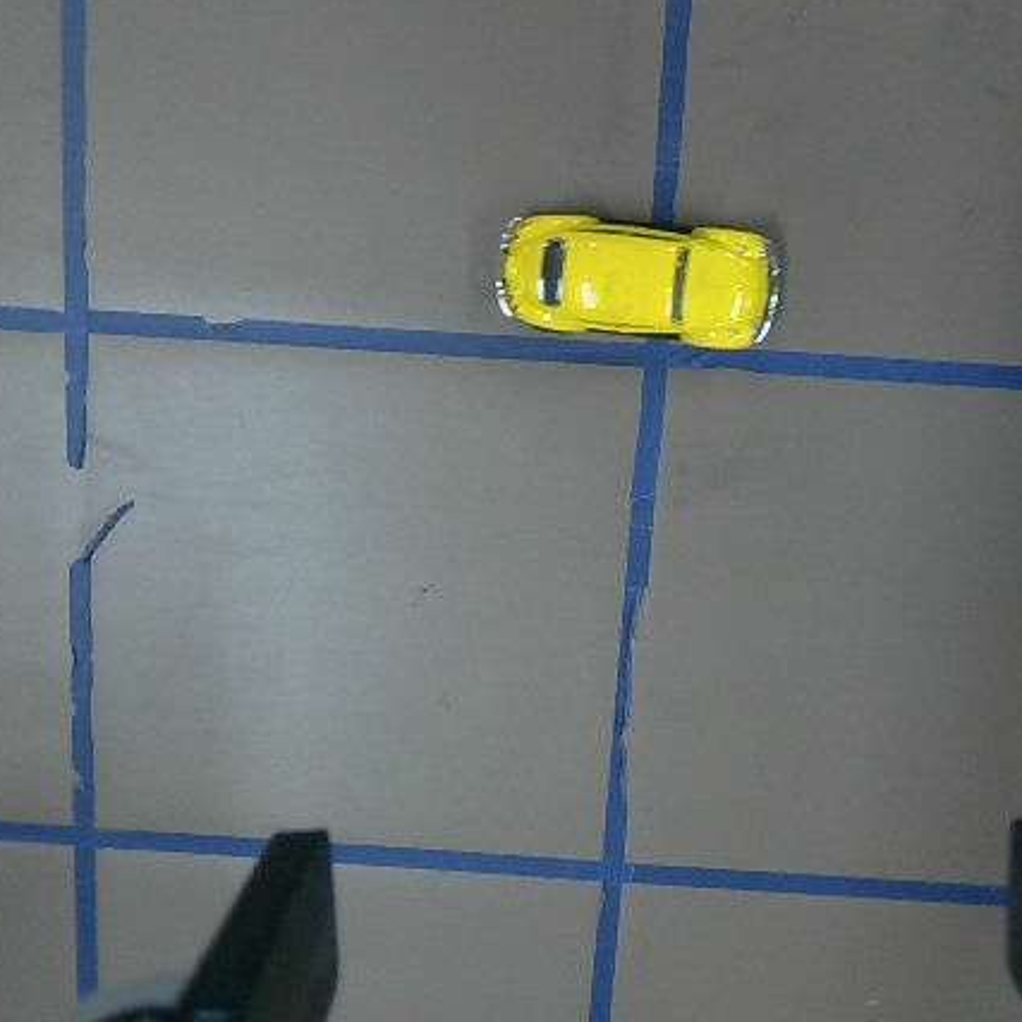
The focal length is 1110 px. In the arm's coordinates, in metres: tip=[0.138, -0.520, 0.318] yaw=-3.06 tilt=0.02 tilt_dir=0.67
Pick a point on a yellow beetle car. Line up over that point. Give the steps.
Yellow beetle car: at (580, 274)
Spot straight below the gripper: (623, 490)
Error right in the image ≈ -0.017 m
Error up in the image ≈ 0.092 m
Image right, in the arm's axes = (cos(yaw), sin(yaw)) = (cos(-3.06), sin(-3.06)) = (-0.997, -0.082)
Image up, in the arm's axes = (-sin(yaw), cos(yaw)) = (0.082, -0.997)
Move = error right · image right + error up · image up = -0.017 · (-0.997, -0.082) + 0.092 · (0.082, -0.997) = (0.024, -0.090) m
Goal = tip + move = (0.138, -0.520) + (0.024, -0.090) = (0.162, -0.610) m
Distance to move = √(0.024² + (-0.090)²) = 0.093 m
Lined up before the move (within 0.02 m)? 0.093 ≥ 0.02, so no
